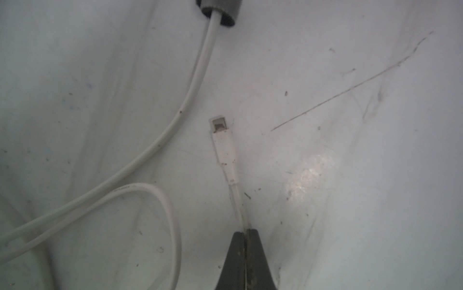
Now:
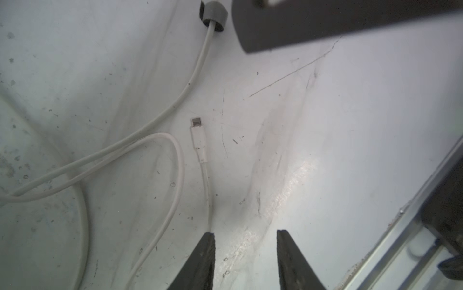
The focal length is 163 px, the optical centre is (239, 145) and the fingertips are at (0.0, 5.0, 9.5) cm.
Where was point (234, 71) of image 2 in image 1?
[251, 91]
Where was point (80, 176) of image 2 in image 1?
[40, 238]
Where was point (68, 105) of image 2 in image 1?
[18, 137]
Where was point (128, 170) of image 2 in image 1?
[101, 230]
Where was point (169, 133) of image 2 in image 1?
[152, 183]
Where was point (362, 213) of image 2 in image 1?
out of view
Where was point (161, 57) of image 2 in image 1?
[138, 68]
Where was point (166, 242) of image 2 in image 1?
out of view
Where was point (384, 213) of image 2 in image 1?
out of view
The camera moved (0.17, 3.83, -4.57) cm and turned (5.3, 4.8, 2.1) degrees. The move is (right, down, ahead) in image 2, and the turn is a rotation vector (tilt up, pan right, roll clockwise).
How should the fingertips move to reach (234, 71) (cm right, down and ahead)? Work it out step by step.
Match in image 1: (251, 91)
Lens distortion: small
Without the rotation = (251, 91) rotated by (-5.3, -4.8, -2.1) degrees = (236, 107)
Parallax in y = 107 − 71 = 36 px
Pixels from centre = 107 − 145 = -38 px
Depth = (focal length × move down − pixels from centre × move ahead) / parallax = (163 × 3.83 − (-38) × (-4.57)) / 36 = (624.29 − 173.66) / 36 = 450.63 / 36 = 12.5 cm
Right of the camera ≈ -0.4 cm
Down from the camera ≈ -5.3 cm
From the fingertips = (right, down, depth) − fingertips = (-0.4, -5.3, 12.5) − (0.0, 5.0, 9.5) = (-0.4, -10.3, 3.0) cm
Between the fingers? no
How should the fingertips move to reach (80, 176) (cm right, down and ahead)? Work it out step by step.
Match in image 1: (40, 238)
Lens distortion: small
Without the rotation = (40, 238) rotated by (-5.3, -4.8, -2.1) degrees = (-9, 282)
Parallax in y = 282 − 176 = 106 px
Pixels from centre = 282 − 145 = 137 px
Depth = (focal length × move down − pixels from centre × move ahead) / parallax = (163 × 3.83 − 137 × (-4.57)) / 106 = (624.29 − (-626.09)) / 106 = 1250.38 / 106 = 11.8 cm
Right of the camera ≈ -11.6 cm
Down from the camera ≈ 2.1 cm
From the fingertips = (right, down, depth) − fingertips = (-11.6, 2.1, 11.8) − (0.0, 5.0, 9.5) = (-11.6, -2.9, 2.3) cm
Between the fingers? no
